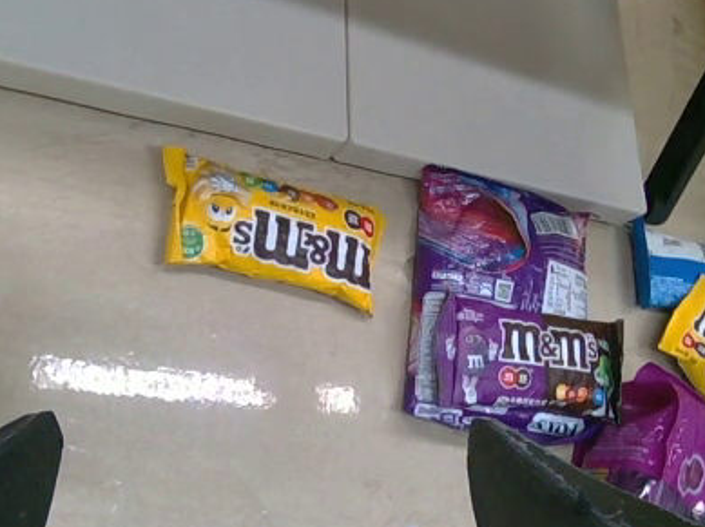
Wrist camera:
Which side of the blue packet at (669, 263) do I put my fingers on to slide it closer to the gripper, right or left, in the camera view? Answer: right
If arms enter from the left and right edges of the photo and the nearer arm always does the grasp, should the right arm take the blue packet at (669, 263)? Answer: yes
